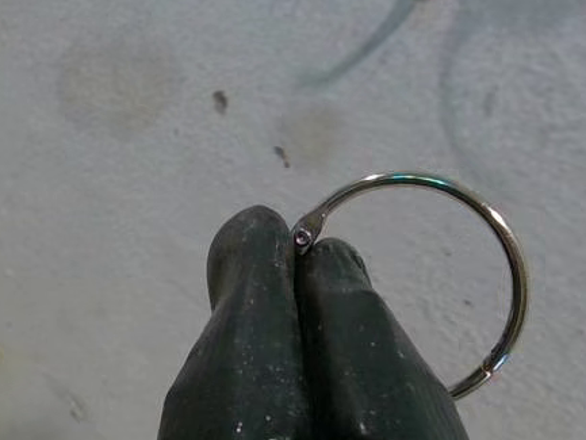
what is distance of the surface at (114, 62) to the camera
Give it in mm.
235 millimeters
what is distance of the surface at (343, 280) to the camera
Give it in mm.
83 millimeters
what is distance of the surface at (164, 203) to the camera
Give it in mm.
228 millimeters
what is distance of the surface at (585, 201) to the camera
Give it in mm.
153 millimeters
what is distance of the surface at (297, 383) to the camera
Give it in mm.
63 millimeters
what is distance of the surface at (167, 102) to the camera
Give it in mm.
223 millimeters
